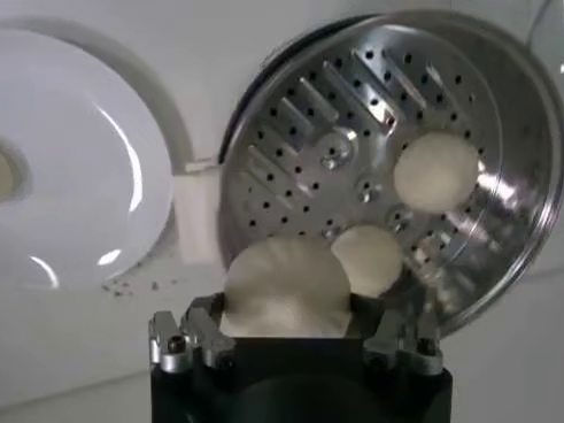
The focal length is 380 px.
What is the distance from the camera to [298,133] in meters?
0.347

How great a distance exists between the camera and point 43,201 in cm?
47.3

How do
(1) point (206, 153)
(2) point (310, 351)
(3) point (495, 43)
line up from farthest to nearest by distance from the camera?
(1) point (206, 153) > (3) point (495, 43) > (2) point (310, 351)

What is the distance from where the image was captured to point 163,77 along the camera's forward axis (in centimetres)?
44.4

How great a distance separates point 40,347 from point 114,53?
1.434 feet

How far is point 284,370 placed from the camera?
14.8cm

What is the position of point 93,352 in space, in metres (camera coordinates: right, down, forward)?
(-0.289, 0.215, 0.569)

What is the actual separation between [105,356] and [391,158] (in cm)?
51.2

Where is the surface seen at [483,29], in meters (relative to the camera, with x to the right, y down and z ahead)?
(0.138, -0.125, 0.266)

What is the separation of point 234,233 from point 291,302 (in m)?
0.156

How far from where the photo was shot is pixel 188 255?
0.326 metres

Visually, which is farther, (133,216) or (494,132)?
(133,216)

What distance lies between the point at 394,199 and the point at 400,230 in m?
0.036

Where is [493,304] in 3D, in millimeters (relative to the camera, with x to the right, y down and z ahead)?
(194, 85, 353)

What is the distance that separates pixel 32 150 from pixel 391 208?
42.1 centimetres

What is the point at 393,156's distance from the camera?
0.370m

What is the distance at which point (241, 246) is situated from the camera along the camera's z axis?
0.380 m

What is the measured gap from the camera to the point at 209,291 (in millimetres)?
562

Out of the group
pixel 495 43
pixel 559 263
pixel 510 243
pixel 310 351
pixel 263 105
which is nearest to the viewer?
pixel 310 351

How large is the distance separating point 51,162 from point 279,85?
313 millimetres

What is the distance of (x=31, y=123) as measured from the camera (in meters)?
0.435

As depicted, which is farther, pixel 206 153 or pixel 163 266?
pixel 163 266

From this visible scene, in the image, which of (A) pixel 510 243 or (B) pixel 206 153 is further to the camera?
(B) pixel 206 153
